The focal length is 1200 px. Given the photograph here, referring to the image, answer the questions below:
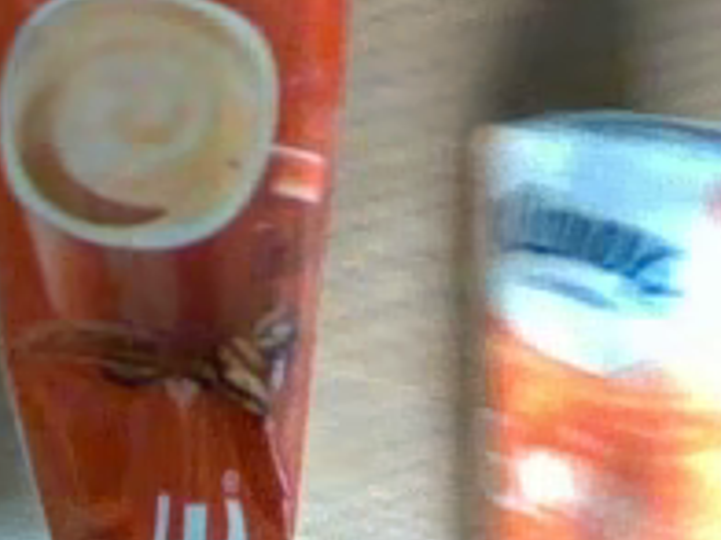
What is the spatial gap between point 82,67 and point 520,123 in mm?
93

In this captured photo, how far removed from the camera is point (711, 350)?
0.418ft

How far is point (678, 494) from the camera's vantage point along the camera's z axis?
13.2 centimetres

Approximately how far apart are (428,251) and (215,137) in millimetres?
86

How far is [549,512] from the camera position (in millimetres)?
148

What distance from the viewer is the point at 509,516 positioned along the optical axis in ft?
0.51

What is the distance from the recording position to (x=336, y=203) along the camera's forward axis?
0.495ft

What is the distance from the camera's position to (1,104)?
0.07 metres

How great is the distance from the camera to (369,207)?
154 mm

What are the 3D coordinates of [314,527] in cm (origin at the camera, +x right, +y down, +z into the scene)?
(-0.7, 3.4, 16.0)

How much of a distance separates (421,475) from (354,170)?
4.3cm

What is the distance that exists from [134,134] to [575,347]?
3.08 inches

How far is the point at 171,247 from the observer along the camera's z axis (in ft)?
0.25

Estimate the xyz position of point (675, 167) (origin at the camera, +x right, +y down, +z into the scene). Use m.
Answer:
(0.031, -0.011, 0.129)

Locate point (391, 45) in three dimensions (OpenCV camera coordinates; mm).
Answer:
(3, -28, 150)

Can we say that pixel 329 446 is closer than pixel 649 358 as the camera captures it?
No

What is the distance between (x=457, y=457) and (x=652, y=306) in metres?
0.05

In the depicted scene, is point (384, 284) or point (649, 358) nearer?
point (649, 358)

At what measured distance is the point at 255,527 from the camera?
80 mm
